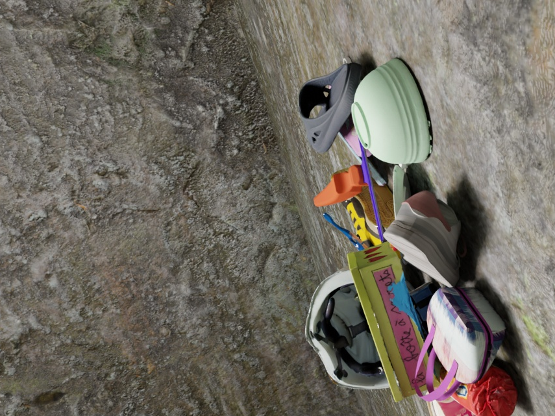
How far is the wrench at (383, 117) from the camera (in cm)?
99.9
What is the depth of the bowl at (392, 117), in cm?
83.9
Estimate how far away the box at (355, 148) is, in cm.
113.7
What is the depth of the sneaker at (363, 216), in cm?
114.3
